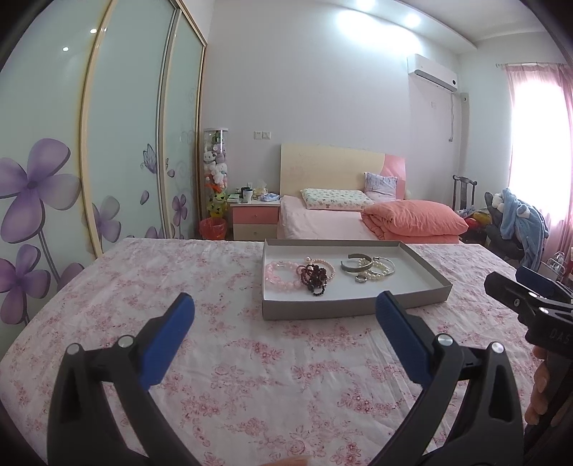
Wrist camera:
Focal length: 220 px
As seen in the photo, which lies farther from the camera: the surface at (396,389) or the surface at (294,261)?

the surface at (294,261)

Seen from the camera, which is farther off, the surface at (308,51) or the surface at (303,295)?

the surface at (308,51)

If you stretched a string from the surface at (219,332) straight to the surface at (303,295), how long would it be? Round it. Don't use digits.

fifteen centimetres

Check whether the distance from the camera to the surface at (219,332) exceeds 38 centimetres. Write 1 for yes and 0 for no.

0

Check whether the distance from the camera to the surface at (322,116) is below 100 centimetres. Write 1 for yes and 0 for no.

0

